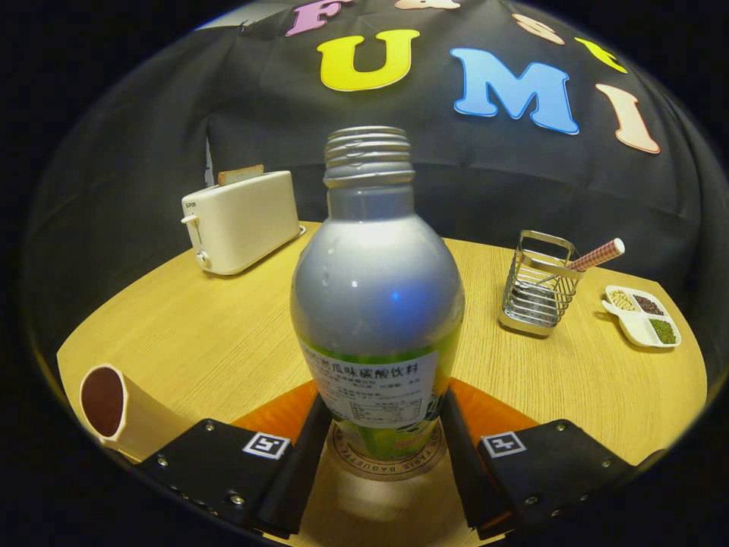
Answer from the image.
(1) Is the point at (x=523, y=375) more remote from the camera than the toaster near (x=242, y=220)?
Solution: no
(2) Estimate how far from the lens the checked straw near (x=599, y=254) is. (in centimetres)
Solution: 13.0 centimetres
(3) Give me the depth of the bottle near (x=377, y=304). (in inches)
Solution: 2.6 inches
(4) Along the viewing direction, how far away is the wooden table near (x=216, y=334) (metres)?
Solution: 0.261 metres
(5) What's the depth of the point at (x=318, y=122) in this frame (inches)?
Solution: 22.3 inches
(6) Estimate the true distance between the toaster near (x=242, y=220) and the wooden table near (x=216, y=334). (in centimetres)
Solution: 22.9 centimetres
